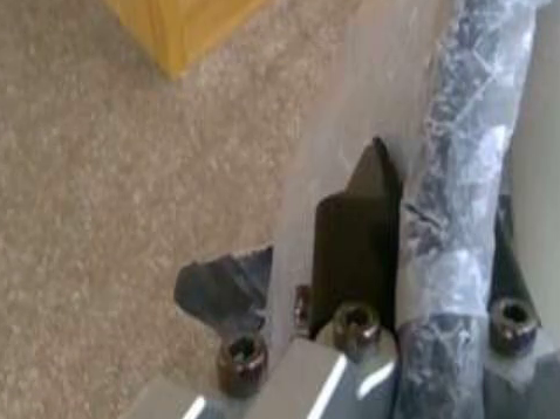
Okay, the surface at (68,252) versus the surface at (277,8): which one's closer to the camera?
It's the surface at (68,252).
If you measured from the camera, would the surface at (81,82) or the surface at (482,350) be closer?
Should be the surface at (482,350).
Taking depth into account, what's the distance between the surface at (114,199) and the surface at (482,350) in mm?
Straight line: 375 millimetres.
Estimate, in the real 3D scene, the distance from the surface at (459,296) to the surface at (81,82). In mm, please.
They're about 441 millimetres apart.
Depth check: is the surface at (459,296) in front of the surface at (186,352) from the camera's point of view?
Yep
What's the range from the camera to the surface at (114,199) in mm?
About 432 millimetres from the camera.
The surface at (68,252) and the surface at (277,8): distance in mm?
That's roughly 237 millimetres.
